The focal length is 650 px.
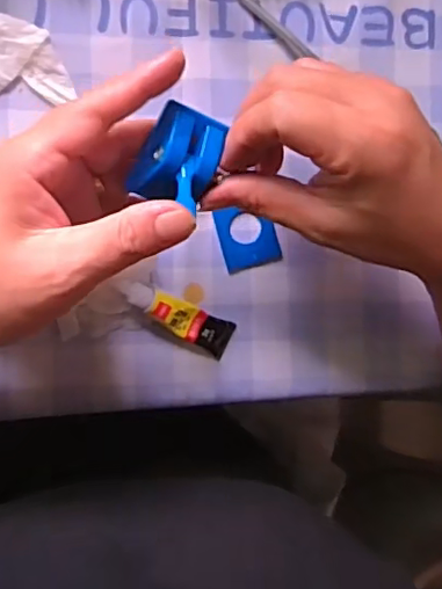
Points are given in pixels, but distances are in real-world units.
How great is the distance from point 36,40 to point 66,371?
0.565 feet

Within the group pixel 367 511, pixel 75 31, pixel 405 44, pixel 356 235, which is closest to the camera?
pixel 356 235

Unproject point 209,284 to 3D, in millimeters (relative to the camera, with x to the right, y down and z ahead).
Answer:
(-7, -6, 355)

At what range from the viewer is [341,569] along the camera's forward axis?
0.29 meters

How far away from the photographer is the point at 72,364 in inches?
13.59

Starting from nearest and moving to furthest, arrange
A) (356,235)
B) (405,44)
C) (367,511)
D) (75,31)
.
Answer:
1. (356,235)
2. (75,31)
3. (405,44)
4. (367,511)

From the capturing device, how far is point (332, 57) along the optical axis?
354 mm

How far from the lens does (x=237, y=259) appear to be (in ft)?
1.17

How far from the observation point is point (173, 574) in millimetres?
269

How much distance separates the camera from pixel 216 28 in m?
0.34

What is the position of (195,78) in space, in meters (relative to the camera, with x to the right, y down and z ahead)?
(-0.014, -0.117, 0.341)

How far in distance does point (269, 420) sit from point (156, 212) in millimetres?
347

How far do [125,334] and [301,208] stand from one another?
12.6 cm

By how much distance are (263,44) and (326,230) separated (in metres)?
0.14

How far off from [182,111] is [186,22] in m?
0.10

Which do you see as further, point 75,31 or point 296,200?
point 75,31

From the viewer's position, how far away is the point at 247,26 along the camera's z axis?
1.130 ft

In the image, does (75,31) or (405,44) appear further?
(405,44)

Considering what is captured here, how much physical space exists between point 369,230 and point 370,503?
57.7 cm

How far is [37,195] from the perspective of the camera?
24.3cm

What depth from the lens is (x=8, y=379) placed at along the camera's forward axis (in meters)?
0.34

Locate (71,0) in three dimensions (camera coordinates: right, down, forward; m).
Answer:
(-0.078, -0.154, 0.323)

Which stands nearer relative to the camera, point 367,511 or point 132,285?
point 132,285
